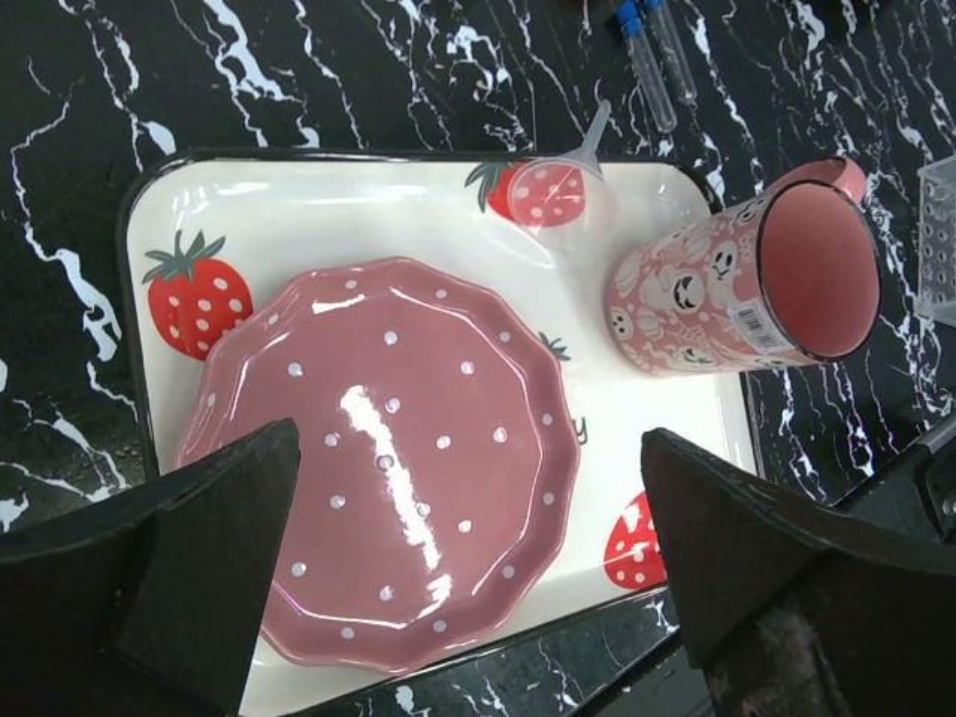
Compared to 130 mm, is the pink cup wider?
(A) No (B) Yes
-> A
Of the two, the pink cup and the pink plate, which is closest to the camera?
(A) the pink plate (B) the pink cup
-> B
